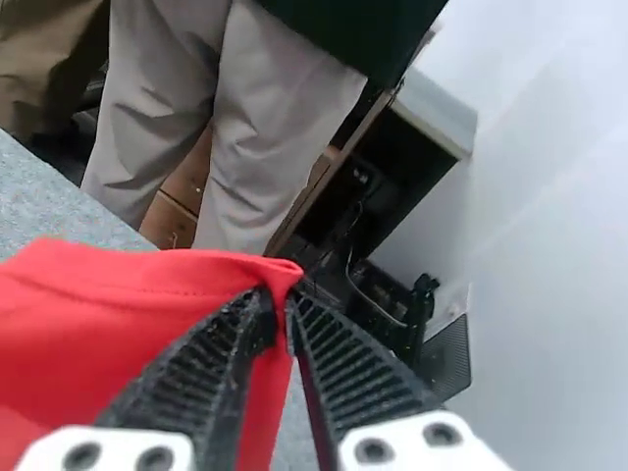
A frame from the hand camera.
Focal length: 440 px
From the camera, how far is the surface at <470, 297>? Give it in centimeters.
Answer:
113.6 centimeters
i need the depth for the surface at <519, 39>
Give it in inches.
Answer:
48.7 inches
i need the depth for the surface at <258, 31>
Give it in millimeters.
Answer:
513 millimeters
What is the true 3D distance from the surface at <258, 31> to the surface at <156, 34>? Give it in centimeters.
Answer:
14.8 centimeters
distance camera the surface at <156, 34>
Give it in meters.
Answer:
0.568 meters
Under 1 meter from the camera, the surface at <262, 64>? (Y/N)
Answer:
Y
